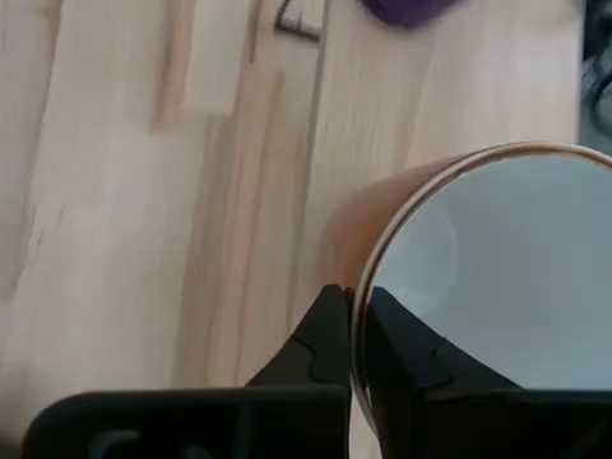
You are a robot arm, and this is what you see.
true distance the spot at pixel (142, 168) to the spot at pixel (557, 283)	29.4 cm
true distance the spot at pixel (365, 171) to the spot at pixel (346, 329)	15.9 cm
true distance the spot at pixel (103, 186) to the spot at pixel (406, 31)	24.1 cm
